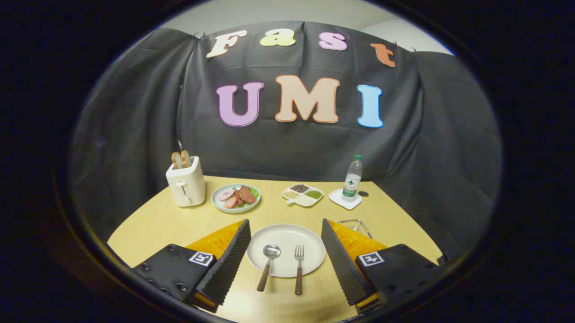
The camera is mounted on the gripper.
Q: How far off is the surface at (300, 183) from whoever took this picture?
A: 165 millimeters
B: 1692 millimeters
C: 778 millimeters
D: 358 millimeters
A: C
Q: For the surface at (339, 221) and the surface at (293, 103), whose distance to the camera is larger?
A: the surface at (339, 221)
B: the surface at (293, 103)
A: B
Q: I'd like the distance from the camera to the surface at (218, 154).
A: 789 millimeters
B: 1538 millimeters
A: A
Q: Looking at this photo, would you say the surface at (263, 98) is nearer to the camera than the surface at (316, 202)?
A: No
B: Yes
A: A
